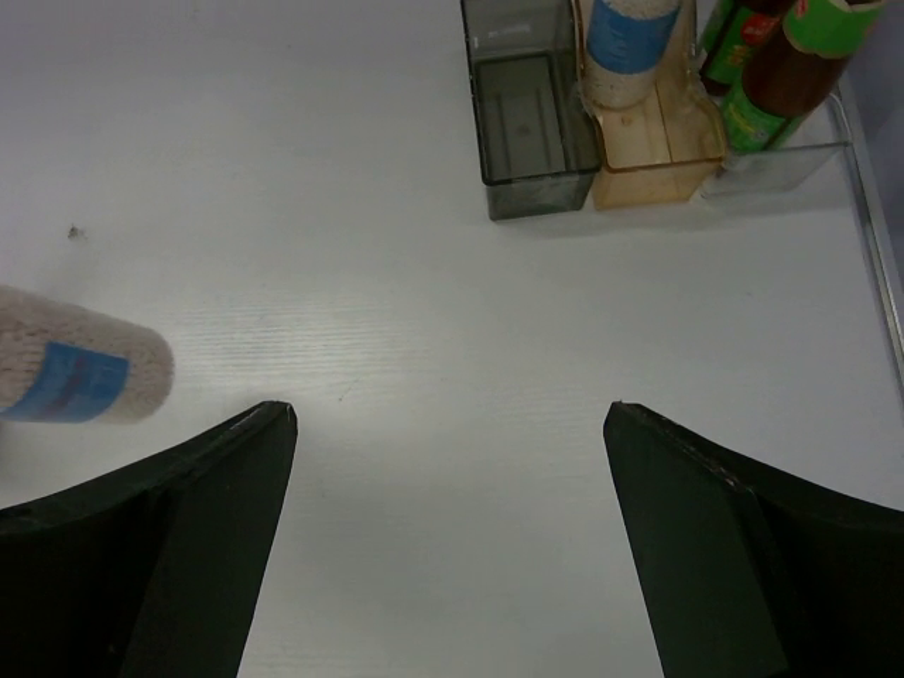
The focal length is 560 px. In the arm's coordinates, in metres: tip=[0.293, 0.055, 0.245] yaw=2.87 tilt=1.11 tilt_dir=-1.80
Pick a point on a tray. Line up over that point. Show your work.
Tray: pixel (526, 127)
Spot straight below the gripper: (480, 456)
Gap right in the picture ≈ 0.039 m
Gap up in the picture ≈ 0.258 m
Picture right, in the arm's axes = (cos(yaw), sin(yaw)) = (cos(2.87), sin(2.87)) = (-0.963, 0.268)
Picture up, in the arm's axes = (-sin(yaw), cos(yaw)) = (-0.268, -0.963)
Move = gap right · picture right + gap up · picture up = 0.039 · (-0.963, 0.268) + 0.258 · (-0.268, -0.963) = (-0.107, -0.238) m
New position = tip + move = (0.293, 0.055) + (-0.107, -0.238) = (0.186, -0.183) m
Length of the move = √((-0.107)² + (-0.238)²) = 0.261 m
Lined up already (within 0.02 m)? 0.261 ≥ 0.02, so no
